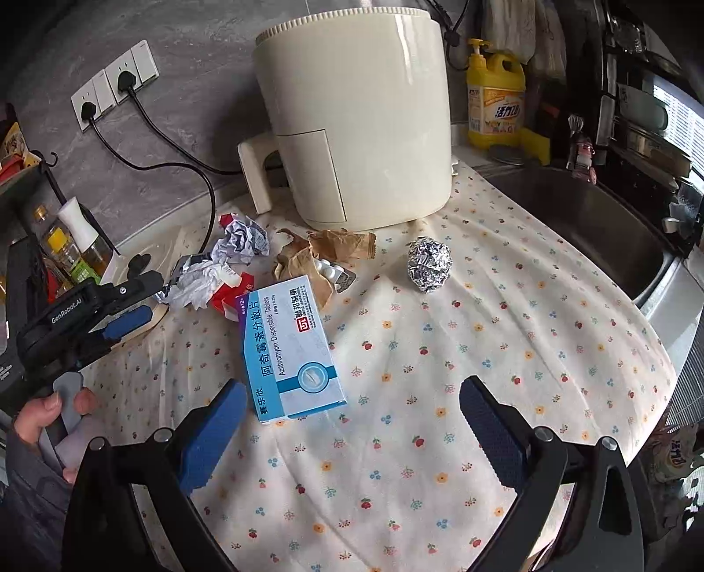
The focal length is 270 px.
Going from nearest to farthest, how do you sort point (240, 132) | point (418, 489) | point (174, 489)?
1. point (174, 489)
2. point (418, 489)
3. point (240, 132)

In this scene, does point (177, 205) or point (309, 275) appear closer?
point (309, 275)

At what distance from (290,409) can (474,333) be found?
6.13 inches

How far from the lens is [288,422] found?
18.9 centimetres

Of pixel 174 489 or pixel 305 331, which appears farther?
pixel 305 331

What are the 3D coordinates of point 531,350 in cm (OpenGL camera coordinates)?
(14.8, -4.1, -18.6)

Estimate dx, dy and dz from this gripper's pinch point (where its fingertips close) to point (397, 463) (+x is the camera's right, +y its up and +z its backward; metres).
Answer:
(0.029, -0.072, -0.029)

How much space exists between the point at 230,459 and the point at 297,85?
0.323 m

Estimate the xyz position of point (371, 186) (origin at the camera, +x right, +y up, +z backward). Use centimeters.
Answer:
(2.0, 12.0, -26.5)

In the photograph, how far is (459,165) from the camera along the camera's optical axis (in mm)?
384

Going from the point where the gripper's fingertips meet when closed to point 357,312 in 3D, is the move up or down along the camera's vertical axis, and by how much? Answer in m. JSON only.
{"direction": "up", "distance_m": 0.027}

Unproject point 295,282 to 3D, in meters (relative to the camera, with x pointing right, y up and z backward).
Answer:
(-0.046, 0.015, -0.215)

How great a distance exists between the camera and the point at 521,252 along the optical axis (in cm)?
24.6

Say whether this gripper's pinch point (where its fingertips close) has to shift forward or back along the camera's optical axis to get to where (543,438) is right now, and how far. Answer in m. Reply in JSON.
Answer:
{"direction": "back", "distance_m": 0.069}

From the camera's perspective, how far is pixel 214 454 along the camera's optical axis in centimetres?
7.6

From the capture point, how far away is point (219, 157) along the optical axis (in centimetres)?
38.4

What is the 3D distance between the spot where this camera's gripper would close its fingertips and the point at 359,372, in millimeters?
80

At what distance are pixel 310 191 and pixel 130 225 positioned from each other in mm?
414

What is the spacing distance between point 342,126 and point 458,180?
0.216m

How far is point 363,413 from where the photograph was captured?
185 mm

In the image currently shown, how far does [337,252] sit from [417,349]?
0.122 metres

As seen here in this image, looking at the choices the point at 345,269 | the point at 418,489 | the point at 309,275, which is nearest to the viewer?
the point at 418,489

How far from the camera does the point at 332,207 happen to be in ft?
0.932

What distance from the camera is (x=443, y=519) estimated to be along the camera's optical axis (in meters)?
0.125

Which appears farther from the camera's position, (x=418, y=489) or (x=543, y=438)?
(x=418, y=489)

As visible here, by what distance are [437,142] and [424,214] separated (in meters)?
0.091

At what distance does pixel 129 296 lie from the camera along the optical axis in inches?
5.85
